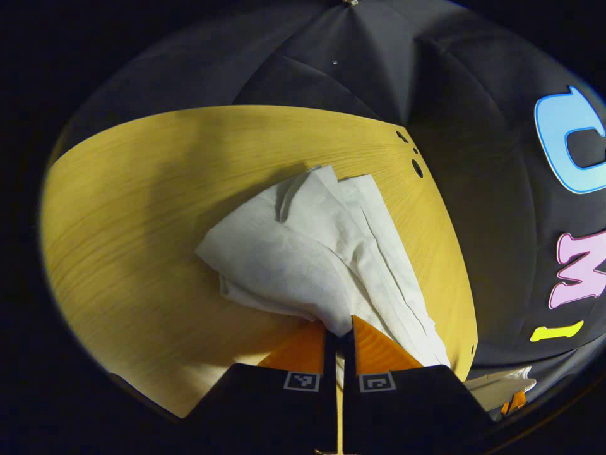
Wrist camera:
lens-to-point [380, 322] distance ... 0.155 m
camera-to-point [389, 263] distance ... 0.191 m
depth at point [250, 240] ... 0.106 m
foreground pick, point [370, 282] vs point [218, 316] ... point [218, 316]
Euclidean point [389, 263]–point [218, 316] ... 0.169 m
